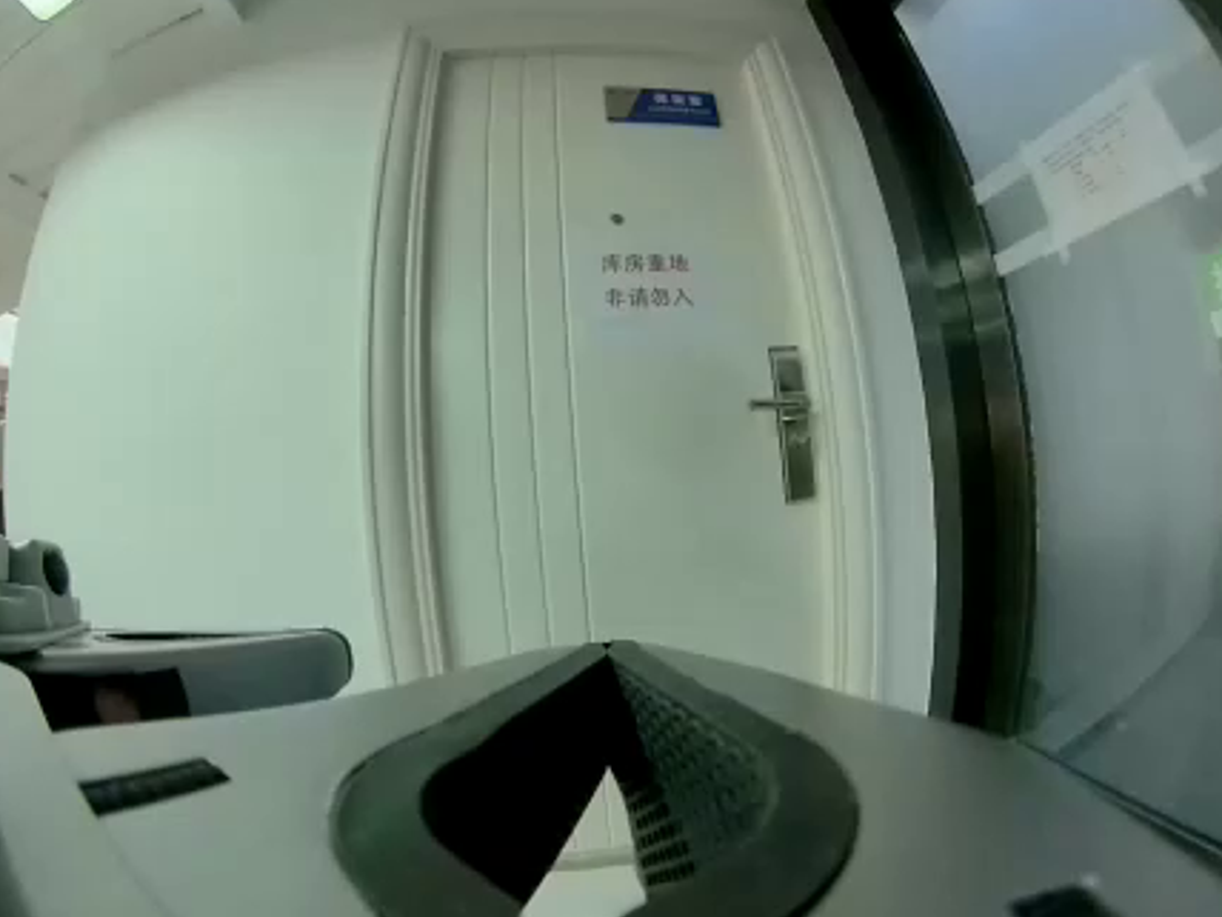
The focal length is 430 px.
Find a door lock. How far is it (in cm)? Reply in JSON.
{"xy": [789, 435], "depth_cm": 87.2}
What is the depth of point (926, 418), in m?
0.881
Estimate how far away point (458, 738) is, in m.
0.063
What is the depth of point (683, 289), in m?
0.879
